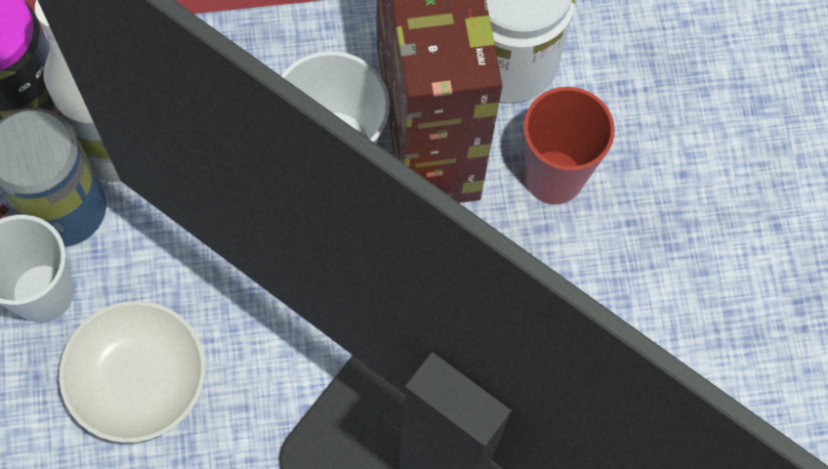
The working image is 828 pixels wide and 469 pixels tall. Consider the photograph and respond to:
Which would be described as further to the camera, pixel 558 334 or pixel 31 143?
pixel 31 143

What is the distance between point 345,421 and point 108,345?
189 mm

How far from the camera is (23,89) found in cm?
104.1

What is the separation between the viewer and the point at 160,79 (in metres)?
0.71

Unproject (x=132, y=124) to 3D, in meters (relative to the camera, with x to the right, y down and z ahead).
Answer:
(-0.166, -0.065, 0.830)

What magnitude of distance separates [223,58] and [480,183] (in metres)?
0.49

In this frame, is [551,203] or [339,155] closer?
[339,155]

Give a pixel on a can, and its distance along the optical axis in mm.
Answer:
(50, 174), 992 mm

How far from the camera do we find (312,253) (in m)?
0.80

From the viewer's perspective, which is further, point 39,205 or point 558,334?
point 39,205

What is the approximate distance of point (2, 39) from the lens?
3.289 feet

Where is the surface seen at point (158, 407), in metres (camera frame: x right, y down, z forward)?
(-0.191, 0.130, 1.057)

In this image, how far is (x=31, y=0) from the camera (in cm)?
220.6

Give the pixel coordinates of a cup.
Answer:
(564, 141)

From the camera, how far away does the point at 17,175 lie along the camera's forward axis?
99.2 centimetres

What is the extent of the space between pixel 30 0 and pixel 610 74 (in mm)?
1311

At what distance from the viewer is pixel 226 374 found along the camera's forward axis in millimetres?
1072

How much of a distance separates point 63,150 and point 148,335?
0.16 m

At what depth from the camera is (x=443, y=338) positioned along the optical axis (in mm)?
759
